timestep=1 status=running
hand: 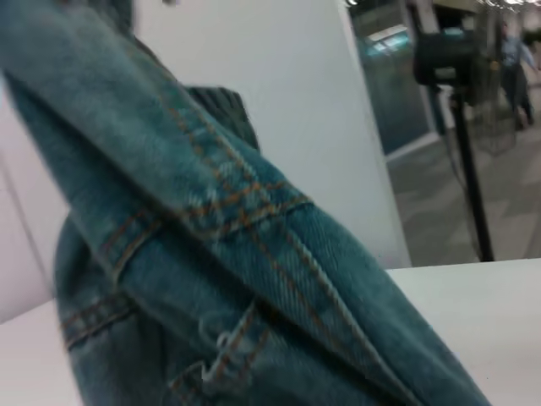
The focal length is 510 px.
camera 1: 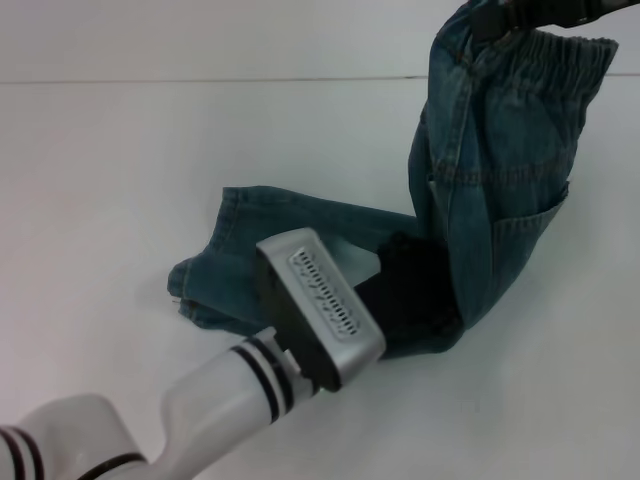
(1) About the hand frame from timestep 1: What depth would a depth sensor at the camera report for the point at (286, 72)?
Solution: 68.9 centimeters.
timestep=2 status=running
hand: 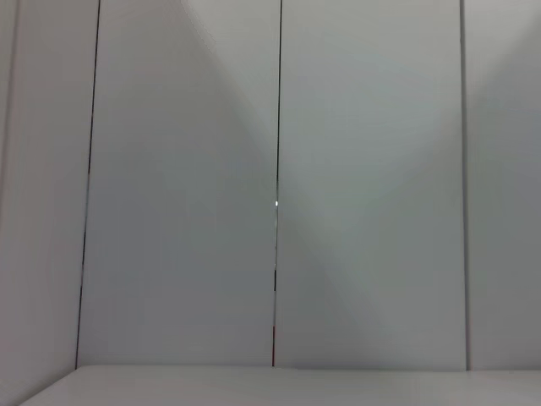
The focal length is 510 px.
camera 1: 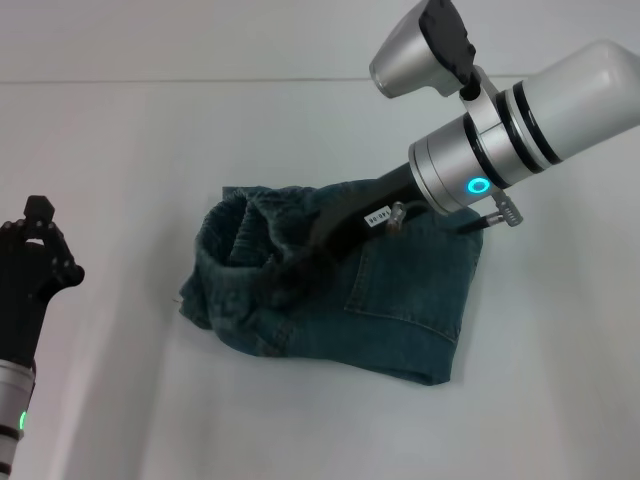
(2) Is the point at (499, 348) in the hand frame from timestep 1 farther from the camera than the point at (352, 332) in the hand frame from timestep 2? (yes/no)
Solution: No.
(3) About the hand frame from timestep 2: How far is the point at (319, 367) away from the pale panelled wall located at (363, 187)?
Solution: 35.7 centimeters.
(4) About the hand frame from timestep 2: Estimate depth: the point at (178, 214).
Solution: 99.2 centimeters.
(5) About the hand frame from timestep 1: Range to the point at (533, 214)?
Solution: 273.2 centimeters.
